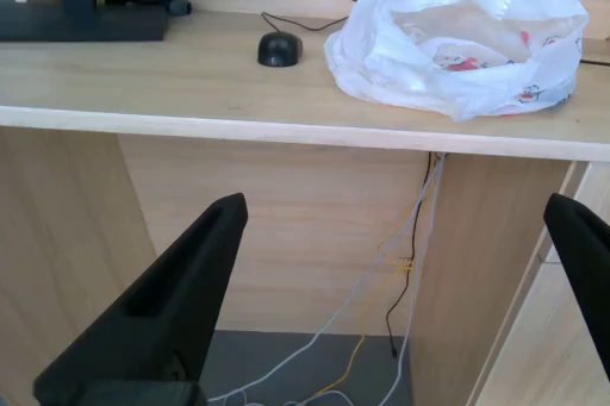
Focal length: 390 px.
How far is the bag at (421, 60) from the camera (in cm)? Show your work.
Physical span ≈ 27.8 cm
Opposite edges: (327, 60), (579, 60)
Span in pixels = 579 − 327 = 252 px
Distance = focal length × physical span ÷ span in pixels = 390 × 27.8 ÷ 252 = 43.0 cm
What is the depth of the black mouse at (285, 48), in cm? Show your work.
Physical span ≈ 5.2 cm
Opposite edges: (259, 48), (302, 48)
Span in pixels = 302 − 259 = 43 px
Distance = focal length × physical span ÷ span in pixels = 390 × 5.2 ÷ 43 = 47.2 cm
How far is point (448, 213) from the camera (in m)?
0.785
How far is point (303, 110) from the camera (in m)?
0.385
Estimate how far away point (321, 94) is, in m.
0.419
